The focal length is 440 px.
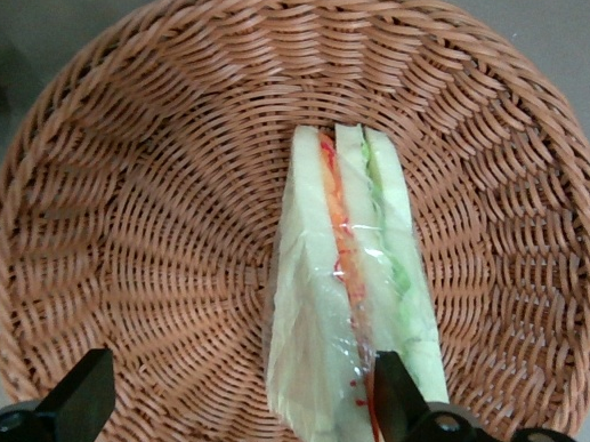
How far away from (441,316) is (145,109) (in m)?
0.193

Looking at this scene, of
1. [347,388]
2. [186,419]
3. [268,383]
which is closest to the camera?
[347,388]

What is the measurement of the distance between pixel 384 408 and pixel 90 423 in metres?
0.087

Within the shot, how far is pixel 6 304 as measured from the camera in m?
0.204

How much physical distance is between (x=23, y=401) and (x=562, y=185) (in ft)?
0.875

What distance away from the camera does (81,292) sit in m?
0.237

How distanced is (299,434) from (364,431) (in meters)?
0.034

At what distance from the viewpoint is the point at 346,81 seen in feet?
0.740

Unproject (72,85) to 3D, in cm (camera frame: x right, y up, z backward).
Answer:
(-9.7, 5.9, -18.8)

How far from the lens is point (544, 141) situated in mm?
199

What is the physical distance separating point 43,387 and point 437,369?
0.621ft

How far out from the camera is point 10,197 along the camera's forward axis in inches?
7.65

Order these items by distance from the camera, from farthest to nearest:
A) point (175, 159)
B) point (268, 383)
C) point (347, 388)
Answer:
point (175, 159) → point (268, 383) → point (347, 388)

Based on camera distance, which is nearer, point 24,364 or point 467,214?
point 24,364

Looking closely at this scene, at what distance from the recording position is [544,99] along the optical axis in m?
0.191

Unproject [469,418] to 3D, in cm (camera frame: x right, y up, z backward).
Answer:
(4.8, -5.5, -12.5)

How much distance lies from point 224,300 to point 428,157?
0.446ft

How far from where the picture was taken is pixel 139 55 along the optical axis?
0.624 feet

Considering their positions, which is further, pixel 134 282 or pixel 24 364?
pixel 134 282

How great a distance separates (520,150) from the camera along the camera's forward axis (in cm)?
20.8

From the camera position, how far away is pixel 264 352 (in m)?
0.248

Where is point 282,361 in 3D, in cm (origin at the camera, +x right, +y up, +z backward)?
(-0.5, -5.8, -18.5)

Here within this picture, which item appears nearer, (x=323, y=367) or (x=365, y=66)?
(x=323, y=367)
